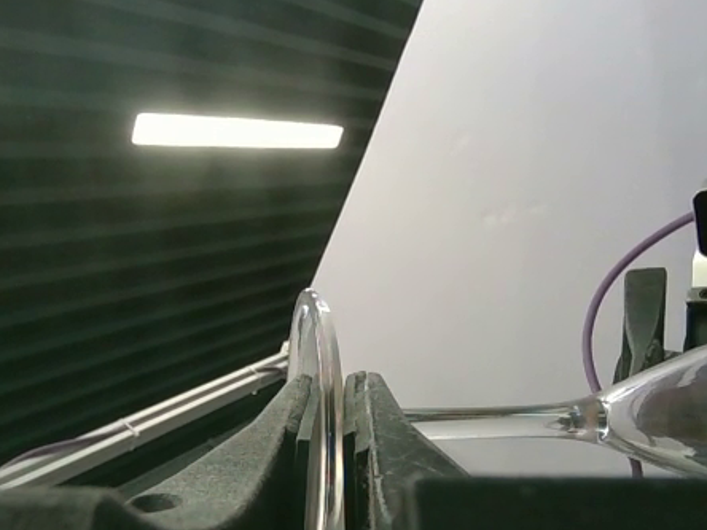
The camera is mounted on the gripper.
From the viewpoint of this photo, point (290, 180) is 2.85 m away.
Seen from the camera, point (167, 172) lies at a depth of 2.24 m.
Comparing point (537, 62) and point (325, 202), the more distant object is point (325, 202).
Measured in 3D, the distance from point (167, 172) to point (185, 374) is 1.08 m.
Going straight from point (325, 202) to point (290, 180) covers 0.35 m.
Point (8, 274) is at a depth of 1.91 m.
